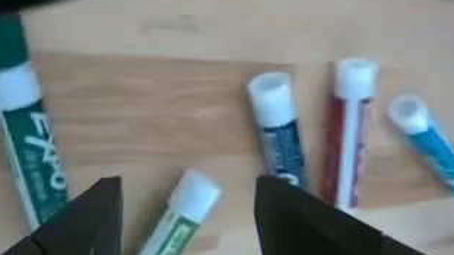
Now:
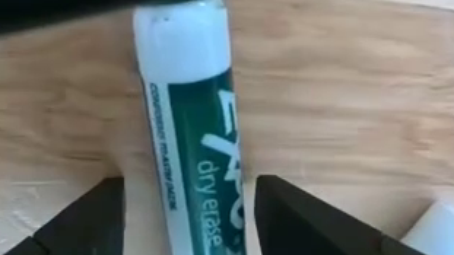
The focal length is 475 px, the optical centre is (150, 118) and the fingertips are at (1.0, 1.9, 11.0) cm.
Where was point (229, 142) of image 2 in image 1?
[43, 140]
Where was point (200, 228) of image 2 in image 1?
[35, 187]
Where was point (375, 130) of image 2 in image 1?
[139, 128]
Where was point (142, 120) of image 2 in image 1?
out of view
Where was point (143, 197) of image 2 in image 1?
[1, 177]
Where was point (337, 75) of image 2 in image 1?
[109, 98]
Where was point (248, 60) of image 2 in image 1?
[54, 95]
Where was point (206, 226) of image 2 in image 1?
[35, 187]
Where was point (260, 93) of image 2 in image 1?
[66, 111]
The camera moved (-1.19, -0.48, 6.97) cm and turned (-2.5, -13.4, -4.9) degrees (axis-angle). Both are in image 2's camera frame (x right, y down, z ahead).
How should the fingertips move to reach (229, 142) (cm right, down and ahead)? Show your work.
In image 1: (43, 140)
Lens distortion: small
With the camera's turn undone = (43, 140) rotated by (2.5, 13.4, 4.9) degrees = (155, 115)
Shift in x = 155 - 229 = -74 px
Pixels from centre = 155 - 150 = 5 px
Depth = (focal length · move right - pixels from centre · move ahead) / shift = (475 · (-1.19) - 5 · 6.97) / (-74) = (-565.25 - 34.85) / (-74) = -600.1 / (-74) = 8.1 cm
Right of the camera = (x - centre x) · depth / focal length = (229 - 150) · 8.1 / 475 = 1.3 cm
Down from the camera = (y - centre y) · depth / focal length = (142 - 118) · 8.1 / 475 = 0.4 cm
Offset = (right, down, depth) - fingertips = (1.3, 0.4, 8.1) - (1.0, 1.9, 11.0) = (0.3, -1.5, -2.9) cm
Between the fingers? no
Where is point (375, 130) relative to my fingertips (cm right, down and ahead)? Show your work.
In image 1: (139, 128)
Lens distortion: small
With the camera's turn undone = (139, 128) rotated by (2.5, 13.4, 4.9) degrees = (252, 111)
Shift in x = 252 - 375 = -123 px
Pixels from centre = 252 - 150 = 102 px
Depth = (focal length · move right - pixels from centre · move ahead) / shift = (475 · (-1.19) - 102 · 6.97) / (-123) = (-565.25 - 710.94) / (-123) = -1276.19 / (-123) = 10.4 cm
Right of the camera = (x - centre x) · depth / focal length = (375 - 150) · 10.4 / 475 = 4.9 cm
Down from the camera = (y - centre y) · depth / focal length = (130 - 118) · 10.4 / 475 = 0.3 cm
Offset = (right, down, depth) - fingertips = (4.9, 0.3, 10.4) - (1.0, 1.9, 11.0) = (3.9, -1.6, -0.6) cm
Between the fingers? maybe
